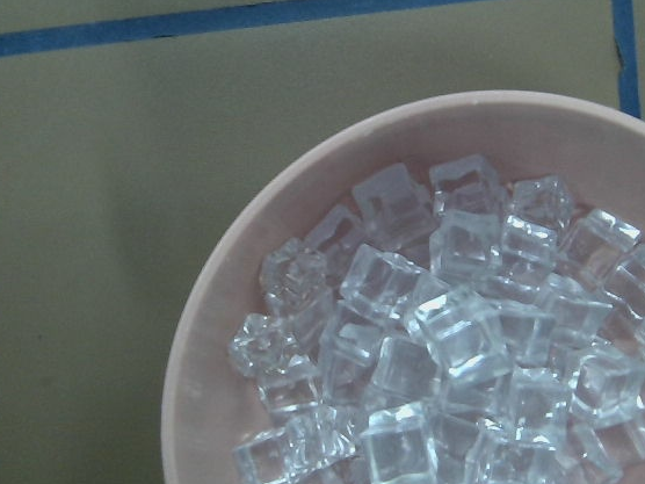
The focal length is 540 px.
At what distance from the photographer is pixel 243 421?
204 mm

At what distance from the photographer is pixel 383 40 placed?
24.8 centimetres

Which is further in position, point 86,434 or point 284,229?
point 86,434

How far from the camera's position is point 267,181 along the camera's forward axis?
0.250 metres

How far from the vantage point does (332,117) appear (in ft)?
0.818

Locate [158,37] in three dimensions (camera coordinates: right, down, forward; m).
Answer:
(-0.074, -0.092, 0.247)

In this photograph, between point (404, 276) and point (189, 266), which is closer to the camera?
point (404, 276)

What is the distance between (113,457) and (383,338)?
0.150 m

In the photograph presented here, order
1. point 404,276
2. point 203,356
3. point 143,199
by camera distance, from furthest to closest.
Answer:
point 143,199
point 404,276
point 203,356

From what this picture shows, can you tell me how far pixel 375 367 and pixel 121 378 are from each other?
0.420 feet

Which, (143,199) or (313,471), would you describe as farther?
(143,199)

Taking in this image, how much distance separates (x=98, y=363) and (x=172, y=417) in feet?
0.378

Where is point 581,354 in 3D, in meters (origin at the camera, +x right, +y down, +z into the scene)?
(0.099, 0.043, 0.200)

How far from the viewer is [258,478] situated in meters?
0.200

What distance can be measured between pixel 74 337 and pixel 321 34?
0.181 metres

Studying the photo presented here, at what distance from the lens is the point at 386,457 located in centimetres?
17.5

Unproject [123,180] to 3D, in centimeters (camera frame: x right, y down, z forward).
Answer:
(-9.1, -2.8, 25.0)

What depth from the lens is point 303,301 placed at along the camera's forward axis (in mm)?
206

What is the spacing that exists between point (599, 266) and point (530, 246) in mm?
28

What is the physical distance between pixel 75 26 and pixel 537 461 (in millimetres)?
269

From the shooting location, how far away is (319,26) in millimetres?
247

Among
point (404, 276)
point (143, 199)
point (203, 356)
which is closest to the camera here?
point (203, 356)

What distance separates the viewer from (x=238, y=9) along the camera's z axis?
0.810ft
